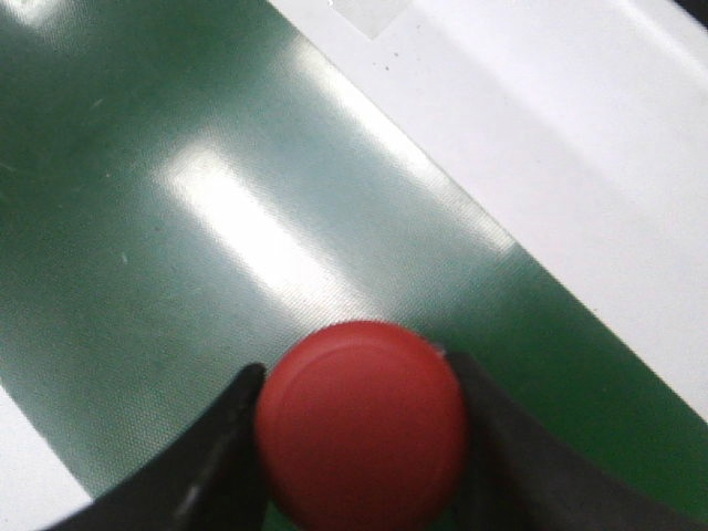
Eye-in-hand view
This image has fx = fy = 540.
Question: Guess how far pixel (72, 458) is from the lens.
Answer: I'd say 6.5 inches.

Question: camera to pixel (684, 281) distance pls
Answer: 9.6 inches, roughly.

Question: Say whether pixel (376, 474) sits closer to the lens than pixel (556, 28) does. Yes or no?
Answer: Yes

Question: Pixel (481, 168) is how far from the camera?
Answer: It's 10.0 inches away.

